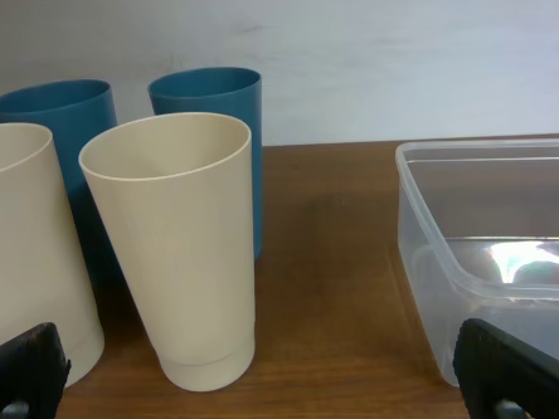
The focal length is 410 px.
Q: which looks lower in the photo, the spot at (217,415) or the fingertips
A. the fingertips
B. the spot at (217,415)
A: B
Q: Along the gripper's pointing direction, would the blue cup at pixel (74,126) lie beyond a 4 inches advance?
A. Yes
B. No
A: A
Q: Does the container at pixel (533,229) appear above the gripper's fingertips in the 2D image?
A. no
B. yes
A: B
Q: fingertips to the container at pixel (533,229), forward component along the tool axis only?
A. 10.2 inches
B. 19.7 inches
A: A
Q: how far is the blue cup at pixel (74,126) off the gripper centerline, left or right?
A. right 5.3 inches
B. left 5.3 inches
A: B
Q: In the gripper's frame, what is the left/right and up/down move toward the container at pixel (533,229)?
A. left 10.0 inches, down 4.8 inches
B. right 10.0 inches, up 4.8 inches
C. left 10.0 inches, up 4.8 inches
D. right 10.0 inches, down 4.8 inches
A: D
